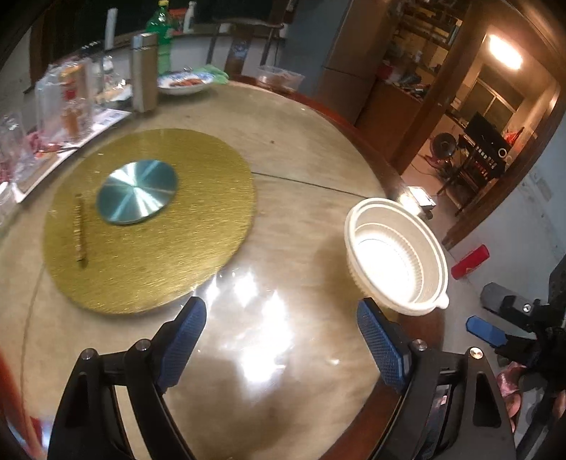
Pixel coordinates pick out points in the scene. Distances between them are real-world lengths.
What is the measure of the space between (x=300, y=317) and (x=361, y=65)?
1693mm

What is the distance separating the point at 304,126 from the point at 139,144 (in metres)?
0.37

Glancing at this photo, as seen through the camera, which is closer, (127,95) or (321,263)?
(321,263)

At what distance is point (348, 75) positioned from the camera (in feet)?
4.02

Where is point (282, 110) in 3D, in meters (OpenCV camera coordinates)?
(-0.002, -0.317, 0.525)

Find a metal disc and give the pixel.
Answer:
(137, 191)

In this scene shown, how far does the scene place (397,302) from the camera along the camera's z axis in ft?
0.55

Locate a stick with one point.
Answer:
[79, 230]

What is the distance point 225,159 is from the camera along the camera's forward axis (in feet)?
1.04

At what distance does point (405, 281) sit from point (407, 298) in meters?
0.03

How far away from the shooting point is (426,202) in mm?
406

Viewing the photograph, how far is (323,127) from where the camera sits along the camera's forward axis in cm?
52.4

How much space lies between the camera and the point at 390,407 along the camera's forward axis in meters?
0.18

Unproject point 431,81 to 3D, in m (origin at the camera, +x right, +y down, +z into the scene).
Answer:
(1.243, -1.268, 1.216)

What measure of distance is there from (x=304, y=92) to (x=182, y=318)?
159.6 cm

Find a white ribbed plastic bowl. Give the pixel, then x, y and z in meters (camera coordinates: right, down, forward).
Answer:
(396,255), at (0.155, 0.034, 0.271)

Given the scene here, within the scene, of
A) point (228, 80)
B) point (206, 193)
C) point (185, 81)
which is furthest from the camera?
point (228, 80)

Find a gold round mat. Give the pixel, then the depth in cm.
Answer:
(148, 220), 22.6 cm

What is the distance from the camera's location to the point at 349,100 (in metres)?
1.46

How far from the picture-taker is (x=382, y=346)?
0.08m

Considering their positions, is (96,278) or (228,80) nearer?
(96,278)
